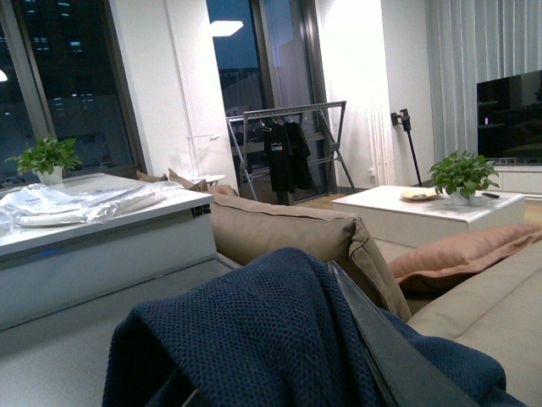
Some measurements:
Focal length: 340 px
Q: Which of the pink cushion @ (467, 251) and pixel (521, 340) is the camera farther from?
A: pink cushion @ (467, 251)
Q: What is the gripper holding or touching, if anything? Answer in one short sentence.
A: The gripper is holding a dark blue textured cloth.
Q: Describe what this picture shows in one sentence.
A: A dark blue cloth is held up close to the camera in a living area with a tan sofa, white furniture, potted plants and a clothes rack by dark windows.
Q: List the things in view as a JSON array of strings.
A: ["dark blue cloth", "tan sofa", "pink cushion", "white table", "white counter", "clear plastic packaging", "potted plants", "yellow dish", "clothes rack", "black clothes", "stick vacuum cleaner", "dark screen", "curtains", "windows"]
Q: From the camera, how far is the tan sofa @ (288, 225), in cm?
A: 75.9
